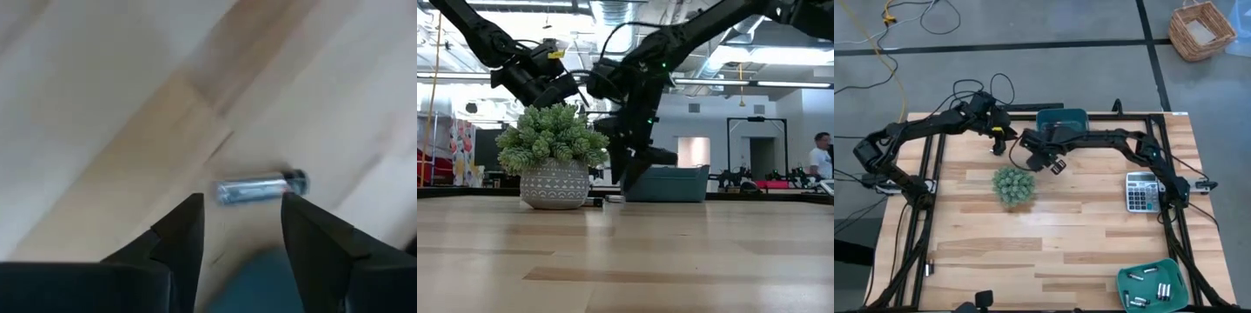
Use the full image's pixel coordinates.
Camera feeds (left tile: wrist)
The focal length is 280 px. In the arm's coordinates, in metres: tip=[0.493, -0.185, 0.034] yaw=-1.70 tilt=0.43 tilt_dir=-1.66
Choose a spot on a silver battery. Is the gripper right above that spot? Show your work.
Silver battery: at (259, 188)
Going straight down, the gripper lands at: (211, 179)
Gap right in the picture ~ 0.024 m
Gap up in the picture ~ -0.008 m
Picture right, in the arm's axes = (cos(yaw), sin(yaw)) = (cos(-1.70), sin(-1.70)) = (-0.129, -0.992)
Picture up, in the arm's axes = (-sin(yaw), cos(yaw)) = (0.992, -0.129)
Move = gap right * picture right + gap up * picture up = 0.024 * (-0.129, -0.992) + (-0.008) * (0.992, -0.129) = (-0.011, -0.023) m
Target = tip + move = (0.493, -0.185) + (-0.011, -0.023) = (0.482, -0.208) m
Distance to move = sqrt((-0.011)**2 + (-0.023)**2) = 0.025 m
Lined up (within 0.02 m)? 0.025 >= 0.02, so no
